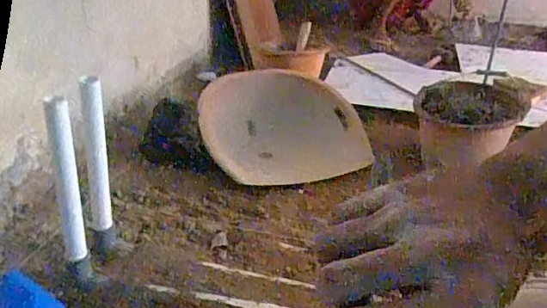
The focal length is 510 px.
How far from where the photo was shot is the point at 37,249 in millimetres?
924

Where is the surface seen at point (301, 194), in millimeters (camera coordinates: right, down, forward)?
(64, 94, 1159)

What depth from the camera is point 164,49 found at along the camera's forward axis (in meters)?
1.592

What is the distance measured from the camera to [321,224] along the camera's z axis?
107.6 cm

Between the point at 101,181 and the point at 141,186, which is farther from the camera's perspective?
the point at 141,186

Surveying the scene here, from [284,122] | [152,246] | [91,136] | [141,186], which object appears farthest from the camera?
[284,122]

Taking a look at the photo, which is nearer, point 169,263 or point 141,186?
point 169,263

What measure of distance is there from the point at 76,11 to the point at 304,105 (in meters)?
0.632

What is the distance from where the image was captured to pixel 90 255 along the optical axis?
837mm

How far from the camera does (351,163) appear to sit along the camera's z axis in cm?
156.4

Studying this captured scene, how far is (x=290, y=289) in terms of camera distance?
87.8cm

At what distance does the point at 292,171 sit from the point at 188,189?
0.542m

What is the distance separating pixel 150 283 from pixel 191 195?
296 mm

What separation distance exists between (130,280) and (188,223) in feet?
0.664

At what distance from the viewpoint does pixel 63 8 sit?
45.18 inches

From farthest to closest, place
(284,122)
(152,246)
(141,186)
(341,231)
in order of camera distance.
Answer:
(284,122)
(141,186)
(341,231)
(152,246)

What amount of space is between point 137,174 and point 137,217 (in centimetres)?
17.2

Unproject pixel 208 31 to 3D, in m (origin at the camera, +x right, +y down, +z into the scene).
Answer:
(-0.204, -0.385, 1.586)

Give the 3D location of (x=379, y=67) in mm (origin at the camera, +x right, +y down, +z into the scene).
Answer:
(394, -320, 1874)

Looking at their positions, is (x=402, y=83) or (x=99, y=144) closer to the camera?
(x=99, y=144)

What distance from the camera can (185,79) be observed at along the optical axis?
5.713ft

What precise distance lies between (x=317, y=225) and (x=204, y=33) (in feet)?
2.593

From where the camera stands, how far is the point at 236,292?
2.763 feet
